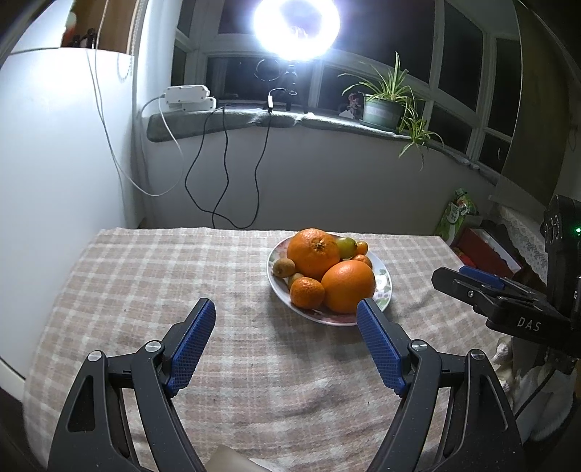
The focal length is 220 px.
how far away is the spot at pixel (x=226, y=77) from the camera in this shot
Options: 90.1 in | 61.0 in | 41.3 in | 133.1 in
41.3 in
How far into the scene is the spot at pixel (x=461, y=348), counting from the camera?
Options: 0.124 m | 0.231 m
0.231 m
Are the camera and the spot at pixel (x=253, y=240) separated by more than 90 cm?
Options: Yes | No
No
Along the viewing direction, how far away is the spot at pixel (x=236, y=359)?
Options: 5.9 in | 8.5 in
8.5 in
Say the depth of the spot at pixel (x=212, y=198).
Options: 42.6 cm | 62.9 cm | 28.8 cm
62.9 cm
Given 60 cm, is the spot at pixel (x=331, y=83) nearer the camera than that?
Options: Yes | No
No
